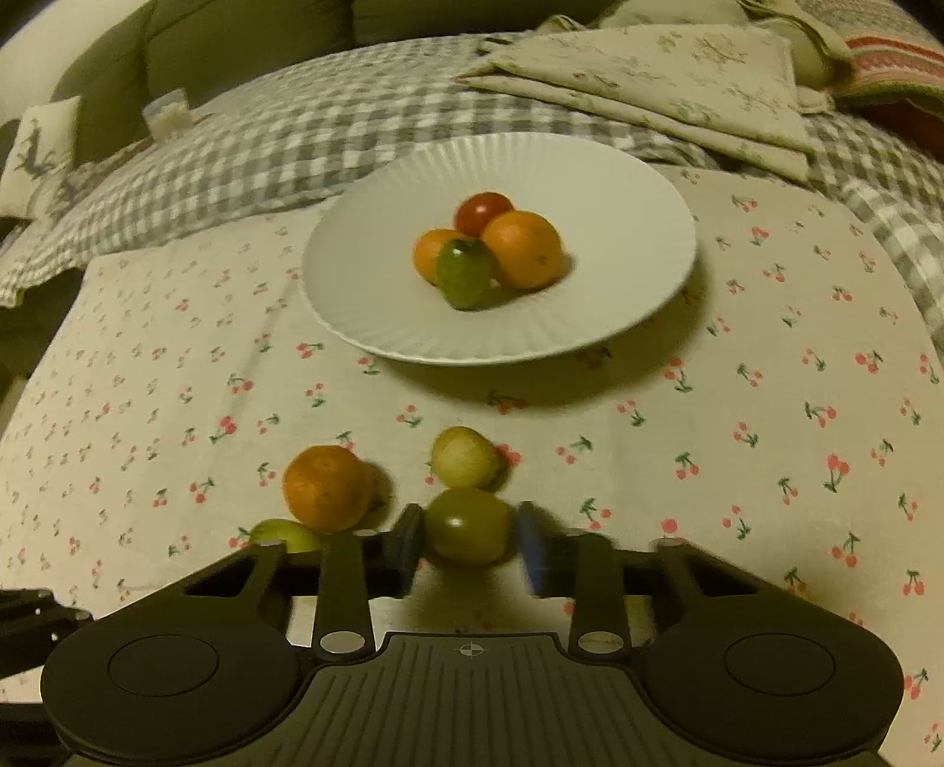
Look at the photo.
I'm curious how wide the green lime-like fruit near <464, 265> is. Measure in centimeters. Answer in a sentence.

In reality, the green lime-like fruit near <464, 265> is 2.6 centimeters wide.

depth from camera for the red tomato near <479, 209>
Measure in centimeters. Answer in a sentence.

The estimated depth of the red tomato near <479, 209> from the camera is 22.6 centimeters.

Estimate the camera's range to the white ribbed plate near <624, 225>. Measure in centimeters. Answer in a sentence.

The range from the camera to the white ribbed plate near <624, 225> is 22.2 centimeters.

Estimate how far from the lens the green lime-like fruit near <464, 265> is. Measure in centimeters. Answer in a sentence.

By my estimate, the green lime-like fruit near <464, 265> is 19.7 centimeters from the camera.

How far is the white ribbed plate near <624, 225> from the green lime-like fruit near <464, 265> in centimeters? Answer in a sentence.

The distance from the white ribbed plate near <624, 225> to the green lime-like fruit near <464, 265> is 9.9 centimeters.

